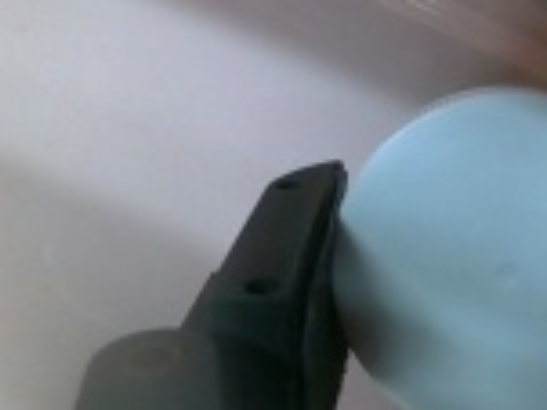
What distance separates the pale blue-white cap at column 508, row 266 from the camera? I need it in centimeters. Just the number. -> 8.3
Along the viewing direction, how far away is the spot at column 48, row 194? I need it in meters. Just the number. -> 0.186
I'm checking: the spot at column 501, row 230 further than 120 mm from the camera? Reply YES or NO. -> NO.
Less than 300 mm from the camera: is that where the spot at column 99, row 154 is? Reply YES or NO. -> YES.
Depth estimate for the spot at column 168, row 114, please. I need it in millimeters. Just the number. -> 175
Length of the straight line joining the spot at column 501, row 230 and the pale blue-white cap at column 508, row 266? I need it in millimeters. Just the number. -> 4
